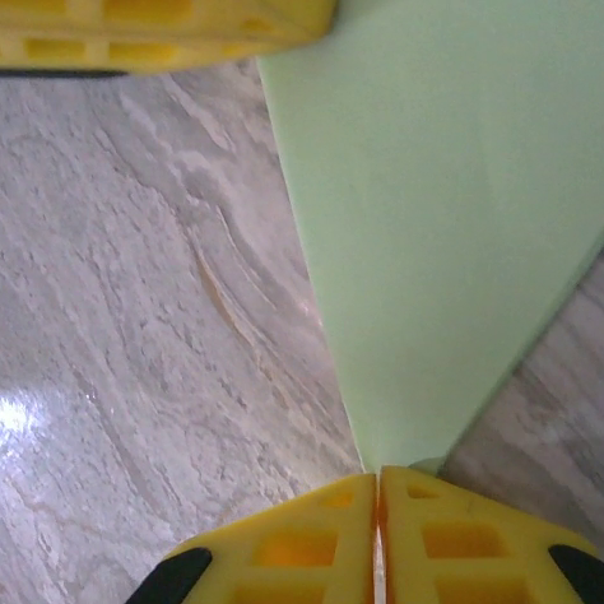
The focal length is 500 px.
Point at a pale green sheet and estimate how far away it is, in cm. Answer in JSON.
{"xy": [469, 143], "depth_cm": 7.5}
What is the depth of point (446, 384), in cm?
8.4
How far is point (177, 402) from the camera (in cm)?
11.7
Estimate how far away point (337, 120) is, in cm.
8.5
